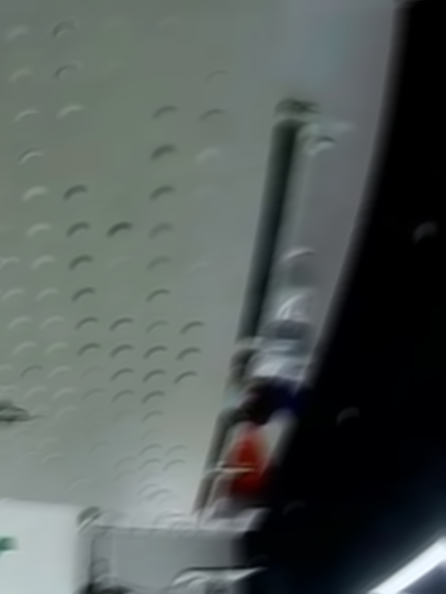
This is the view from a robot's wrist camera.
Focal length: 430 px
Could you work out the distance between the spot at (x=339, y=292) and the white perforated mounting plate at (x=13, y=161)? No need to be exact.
3381 millimeters.
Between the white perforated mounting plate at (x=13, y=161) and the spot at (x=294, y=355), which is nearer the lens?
The white perforated mounting plate at (x=13, y=161).
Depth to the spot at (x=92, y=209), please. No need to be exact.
256 millimeters.
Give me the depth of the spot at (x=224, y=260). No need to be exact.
287 millimeters.
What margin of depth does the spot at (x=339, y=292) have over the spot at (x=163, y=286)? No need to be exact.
3142 millimeters.
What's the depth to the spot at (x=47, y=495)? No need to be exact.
440 millimeters.
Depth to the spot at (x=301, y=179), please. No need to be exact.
2292 millimeters.
